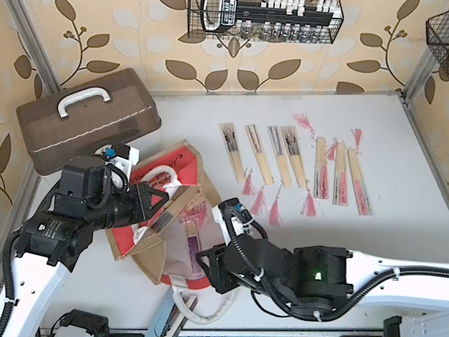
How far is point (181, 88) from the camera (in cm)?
126.0
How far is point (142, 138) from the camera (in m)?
0.947
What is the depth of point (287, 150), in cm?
107.2
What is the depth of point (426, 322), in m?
0.598
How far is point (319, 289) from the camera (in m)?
0.488
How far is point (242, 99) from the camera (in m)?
1.232
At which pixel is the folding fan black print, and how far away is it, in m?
(228, 128), 1.122 m
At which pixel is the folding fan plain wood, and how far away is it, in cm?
(258, 206), 96.7 cm
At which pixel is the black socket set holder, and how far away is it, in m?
(317, 22), 0.856 m
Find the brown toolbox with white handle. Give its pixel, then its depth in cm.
(70, 122), 89.5 cm
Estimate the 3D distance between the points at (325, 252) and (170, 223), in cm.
45.8
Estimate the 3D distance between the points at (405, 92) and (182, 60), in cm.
75.3
